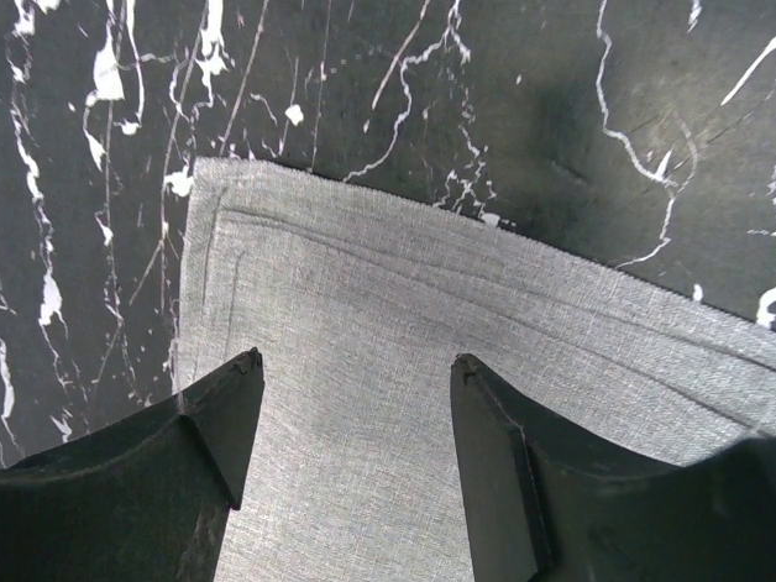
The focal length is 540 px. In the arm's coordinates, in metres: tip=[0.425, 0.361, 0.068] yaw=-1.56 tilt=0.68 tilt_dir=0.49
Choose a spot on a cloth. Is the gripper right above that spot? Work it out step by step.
Cloth: pixel (341, 277)
Where the gripper would land: (402, 317)
Offset right in the image ≈ -0.023 m
Offset up in the image ≈ 0.012 m
Image right, in the arm's axes = (cos(yaw), sin(yaw)) = (cos(-1.56), sin(-1.56)) = (0.011, -1.000)
Image up, in the arm's axes = (-sin(yaw), cos(yaw)) = (1.000, 0.011)
Move = offset right × image right + offset up × image up = -0.023 × (0.011, -1.000) + 0.012 × (1.000, 0.011) = (0.012, 0.023) m
Goal = tip + move = (0.425, 0.361) + (0.012, 0.023) = (0.437, 0.384) m
Length of the move = √(0.012² + 0.023²) = 0.026 m
Lined up (within 0.02 m)? 0.026 ≥ 0.02, so no
